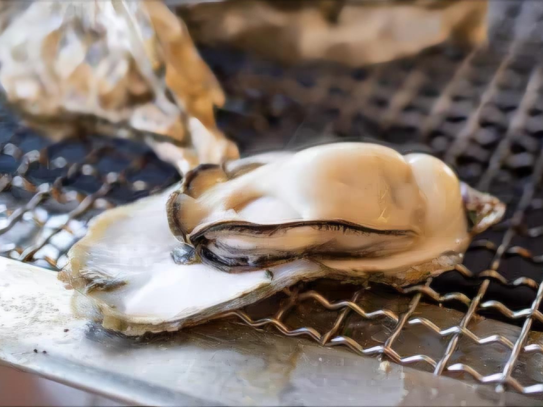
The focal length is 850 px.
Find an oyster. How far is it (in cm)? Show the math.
Location: (274, 231)
Edges: (60, 274), (494, 198)
Span in the image = √((494 - 60)² + (274 - 198)²) = 441 px
Physical span ≈ 12.0 cm
Depth = focal length × physical span / span in the image = 850 × 12.0 / 441 = 23.1 cm
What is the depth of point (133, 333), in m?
0.212
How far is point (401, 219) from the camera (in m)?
0.232
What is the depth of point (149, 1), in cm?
29.4
